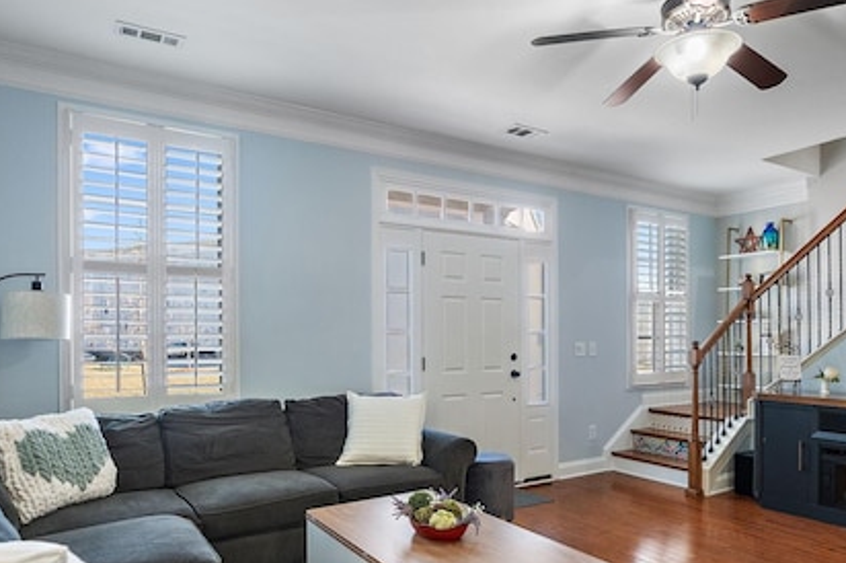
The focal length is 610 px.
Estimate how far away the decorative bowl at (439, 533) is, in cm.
232.0
